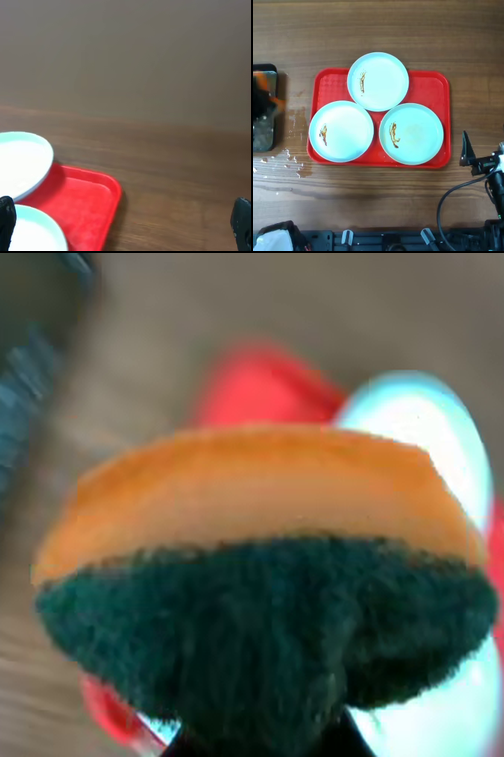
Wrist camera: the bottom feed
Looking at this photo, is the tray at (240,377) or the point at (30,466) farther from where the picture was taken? The tray at (240,377)
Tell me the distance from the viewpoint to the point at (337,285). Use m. About 0.438 metres
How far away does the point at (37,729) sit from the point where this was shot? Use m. About 0.316 metres
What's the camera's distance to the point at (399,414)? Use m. About 0.428 metres
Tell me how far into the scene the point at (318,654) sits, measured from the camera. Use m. About 0.056 metres
